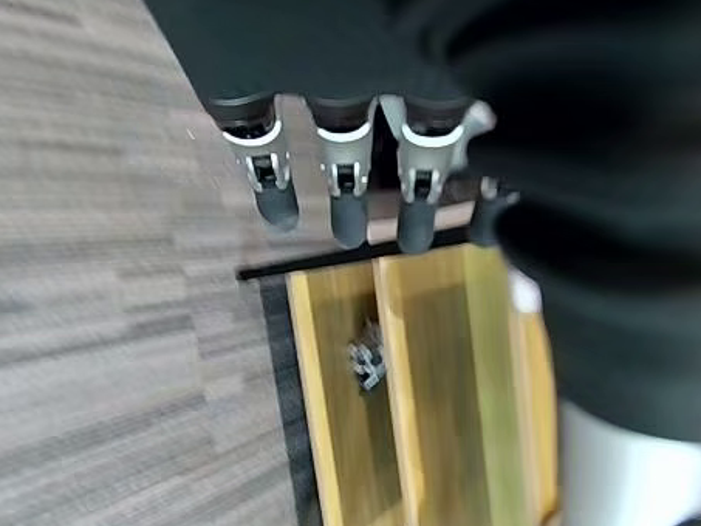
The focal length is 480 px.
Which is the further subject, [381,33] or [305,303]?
[305,303]

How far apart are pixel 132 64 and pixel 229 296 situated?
1.141 feet

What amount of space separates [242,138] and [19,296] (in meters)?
0.602

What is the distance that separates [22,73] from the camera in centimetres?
65.3

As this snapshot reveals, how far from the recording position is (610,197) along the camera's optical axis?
49mm

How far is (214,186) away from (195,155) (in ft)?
0.166

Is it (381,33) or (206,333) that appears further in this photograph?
(206,333)

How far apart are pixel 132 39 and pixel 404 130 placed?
0.738 m

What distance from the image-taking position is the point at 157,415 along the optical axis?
0.717 metres

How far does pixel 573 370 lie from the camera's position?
7.0 centimetres

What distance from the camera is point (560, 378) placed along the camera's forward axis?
0.250 feet

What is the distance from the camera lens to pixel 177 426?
28.93 inches

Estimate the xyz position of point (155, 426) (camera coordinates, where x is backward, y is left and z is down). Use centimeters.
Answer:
(-71.3, 27.6, 23.6)

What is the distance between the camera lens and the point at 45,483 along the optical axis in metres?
0.614

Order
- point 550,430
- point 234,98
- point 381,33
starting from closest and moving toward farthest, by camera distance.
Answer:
point 381,33 → point 234,98 → point 550,430

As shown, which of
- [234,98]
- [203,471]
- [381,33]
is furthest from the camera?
[203,471]

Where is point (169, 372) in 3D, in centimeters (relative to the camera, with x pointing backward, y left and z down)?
(-73.6, 26.2, 16.3)

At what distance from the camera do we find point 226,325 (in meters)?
0.807

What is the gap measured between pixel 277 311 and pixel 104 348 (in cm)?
27.9

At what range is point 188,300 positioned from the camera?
76.7cm

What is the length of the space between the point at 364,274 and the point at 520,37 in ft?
2.764

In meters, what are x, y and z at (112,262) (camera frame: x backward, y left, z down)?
(-0.698, 0.313, 0.003)

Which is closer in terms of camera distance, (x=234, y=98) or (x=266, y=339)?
(x=234, y=98)
